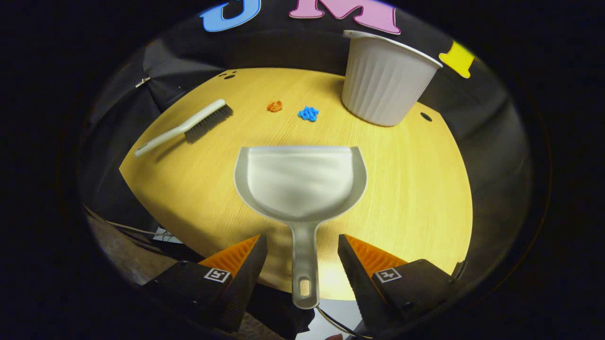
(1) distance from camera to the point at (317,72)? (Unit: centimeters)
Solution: The point at (317,72) sits about 48.4 centimeters away.
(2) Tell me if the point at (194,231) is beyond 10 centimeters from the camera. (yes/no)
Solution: yes
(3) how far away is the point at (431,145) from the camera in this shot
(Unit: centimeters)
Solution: 30.5 centimeters from the camera.
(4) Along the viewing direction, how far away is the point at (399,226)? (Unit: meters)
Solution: Depth: 0.209 meters.
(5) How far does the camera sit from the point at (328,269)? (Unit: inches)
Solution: I'd estimate 6.9 inches.
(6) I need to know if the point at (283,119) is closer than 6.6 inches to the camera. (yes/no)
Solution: no
